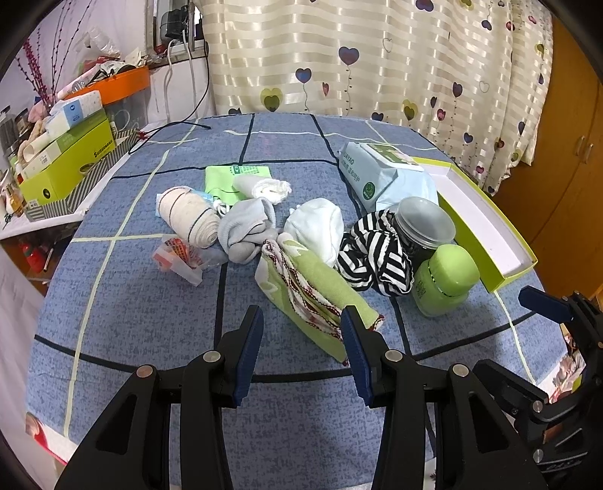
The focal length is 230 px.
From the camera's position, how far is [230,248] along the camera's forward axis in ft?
0.65

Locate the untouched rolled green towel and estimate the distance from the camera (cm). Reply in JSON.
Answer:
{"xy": [314, 292], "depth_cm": 16.1}

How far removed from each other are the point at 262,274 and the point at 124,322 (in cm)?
14.9

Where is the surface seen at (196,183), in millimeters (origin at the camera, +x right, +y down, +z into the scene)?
(-156, -104, 314)

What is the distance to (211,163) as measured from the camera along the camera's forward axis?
0.35 meters

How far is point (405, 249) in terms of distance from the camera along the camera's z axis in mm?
221

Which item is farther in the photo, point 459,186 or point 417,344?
point 459,186

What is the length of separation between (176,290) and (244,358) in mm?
157

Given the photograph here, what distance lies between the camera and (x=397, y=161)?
259 mm

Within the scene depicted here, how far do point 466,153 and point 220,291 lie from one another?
3.655 feet

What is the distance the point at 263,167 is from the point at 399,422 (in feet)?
1.16

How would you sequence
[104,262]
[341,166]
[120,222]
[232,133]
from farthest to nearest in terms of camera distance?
[232,133], [341,166], [120,222], [104,262]

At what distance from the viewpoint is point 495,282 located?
21.3cm

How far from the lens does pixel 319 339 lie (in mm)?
170

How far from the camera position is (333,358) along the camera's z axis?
174 mm

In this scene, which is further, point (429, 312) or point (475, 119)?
point (475, 119)

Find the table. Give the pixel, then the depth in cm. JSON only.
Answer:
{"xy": [124, 301], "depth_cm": 18.4}

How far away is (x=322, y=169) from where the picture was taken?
0.35 meters

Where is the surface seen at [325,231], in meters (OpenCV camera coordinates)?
(0.022, -0.018, 0.191)
